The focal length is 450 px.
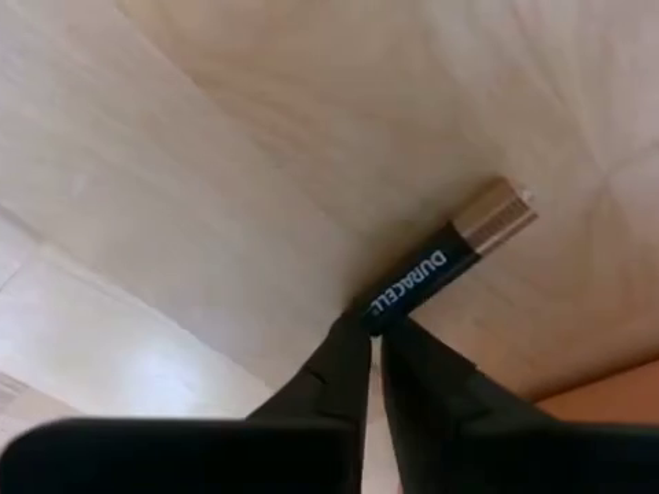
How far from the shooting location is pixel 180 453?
35 mm

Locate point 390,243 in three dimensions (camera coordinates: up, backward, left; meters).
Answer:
(0.001, -0.075, -0.010)

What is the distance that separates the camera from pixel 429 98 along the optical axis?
61 millimetres

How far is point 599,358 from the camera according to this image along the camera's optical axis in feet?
0.304

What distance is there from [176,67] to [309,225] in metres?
0.030

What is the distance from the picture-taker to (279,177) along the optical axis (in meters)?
0.067

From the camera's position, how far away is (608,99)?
0.199ft

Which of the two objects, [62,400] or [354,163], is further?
[62,400]

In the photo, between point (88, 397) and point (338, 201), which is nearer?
point (338, 201)

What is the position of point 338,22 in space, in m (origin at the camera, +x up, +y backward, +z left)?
(0.031, -0.060, -0.001)

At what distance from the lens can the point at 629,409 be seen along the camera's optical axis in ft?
0.305

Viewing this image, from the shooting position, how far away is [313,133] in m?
0.063

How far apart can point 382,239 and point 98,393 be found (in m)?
0.075

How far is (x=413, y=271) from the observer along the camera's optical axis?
7.6 centimetres

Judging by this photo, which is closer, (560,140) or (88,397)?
(560,140)

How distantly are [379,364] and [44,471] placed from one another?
7.3 cm

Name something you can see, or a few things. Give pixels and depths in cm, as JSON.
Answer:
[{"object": "Duracell battery", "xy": [442, 261], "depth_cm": 7.4}, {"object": "table", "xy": [166, 163], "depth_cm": 7.1}]
